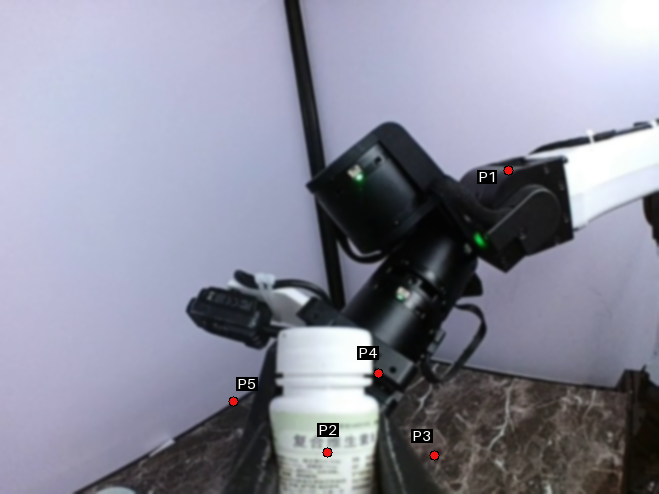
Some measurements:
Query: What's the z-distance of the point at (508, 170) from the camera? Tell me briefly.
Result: It's roughly 7.9 in from the lens.
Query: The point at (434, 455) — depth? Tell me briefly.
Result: Somewhere near 18.3 in.
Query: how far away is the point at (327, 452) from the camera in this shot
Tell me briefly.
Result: The point at (327, 452) sits about 2.9 in away.
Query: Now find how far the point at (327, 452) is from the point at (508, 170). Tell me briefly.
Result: Just about 7.9 in.
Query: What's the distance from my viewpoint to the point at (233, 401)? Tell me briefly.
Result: Looks like 27.9 in.
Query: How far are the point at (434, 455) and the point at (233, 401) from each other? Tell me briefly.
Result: Straight line: 17.4 in.
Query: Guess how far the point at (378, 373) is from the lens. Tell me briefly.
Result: Roughly 6.0 in.
